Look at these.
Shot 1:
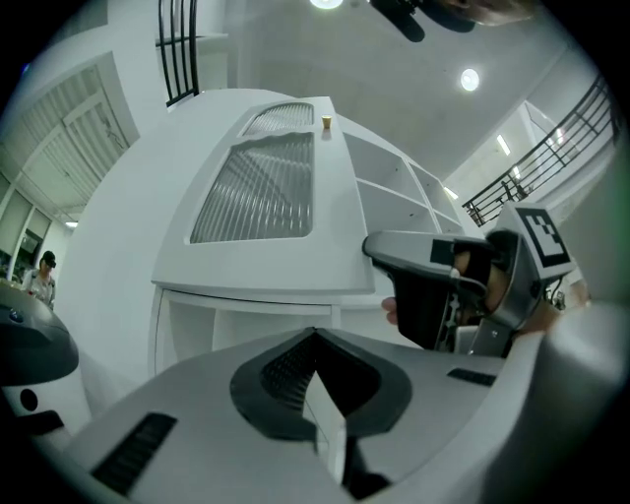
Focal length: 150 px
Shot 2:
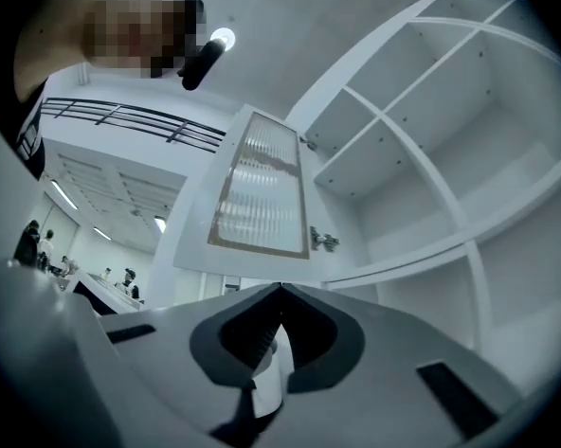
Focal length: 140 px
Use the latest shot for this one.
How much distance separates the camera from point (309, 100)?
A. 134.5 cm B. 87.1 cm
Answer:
A.
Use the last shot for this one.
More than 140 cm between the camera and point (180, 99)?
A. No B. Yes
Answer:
B.
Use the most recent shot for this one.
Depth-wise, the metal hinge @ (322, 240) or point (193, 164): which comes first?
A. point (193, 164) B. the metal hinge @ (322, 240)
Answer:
B.
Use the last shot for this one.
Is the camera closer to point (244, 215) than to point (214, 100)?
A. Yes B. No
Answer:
A.
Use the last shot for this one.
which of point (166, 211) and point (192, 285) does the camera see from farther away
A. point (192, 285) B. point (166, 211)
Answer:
A.
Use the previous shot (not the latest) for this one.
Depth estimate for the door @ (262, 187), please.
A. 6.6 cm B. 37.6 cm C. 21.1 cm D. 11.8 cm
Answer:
C.
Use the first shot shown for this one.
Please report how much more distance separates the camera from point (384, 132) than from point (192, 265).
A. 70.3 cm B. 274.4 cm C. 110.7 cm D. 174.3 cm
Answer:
B.
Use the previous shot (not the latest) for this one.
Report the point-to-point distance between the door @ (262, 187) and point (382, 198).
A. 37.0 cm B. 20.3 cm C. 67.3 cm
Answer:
A.
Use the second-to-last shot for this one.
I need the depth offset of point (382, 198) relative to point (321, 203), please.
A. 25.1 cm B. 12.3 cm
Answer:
A.
